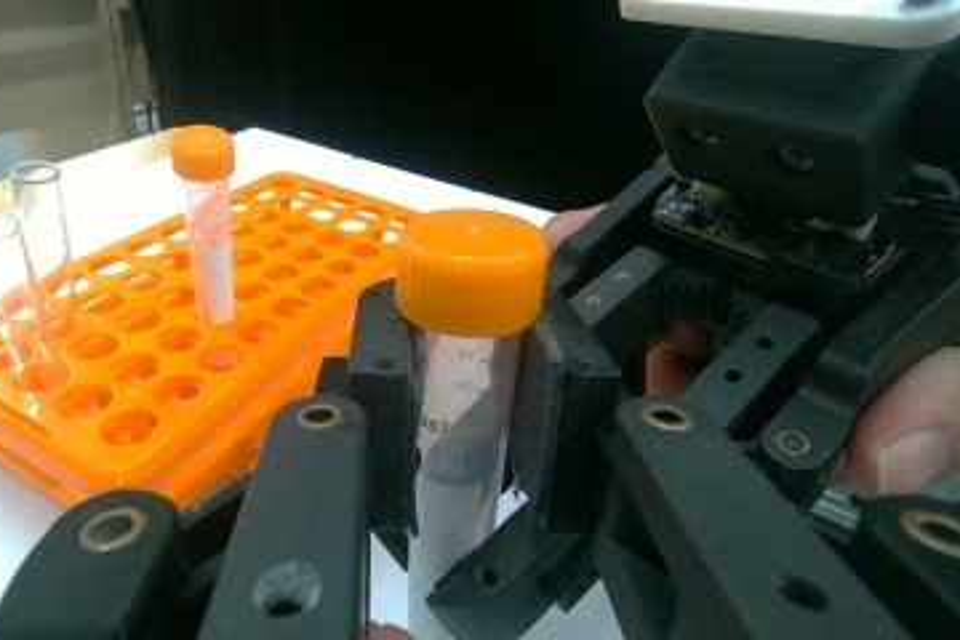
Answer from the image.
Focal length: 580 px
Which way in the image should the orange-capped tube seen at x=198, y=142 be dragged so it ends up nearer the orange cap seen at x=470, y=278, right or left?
right
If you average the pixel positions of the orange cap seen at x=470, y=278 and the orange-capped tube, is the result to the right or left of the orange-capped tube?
right
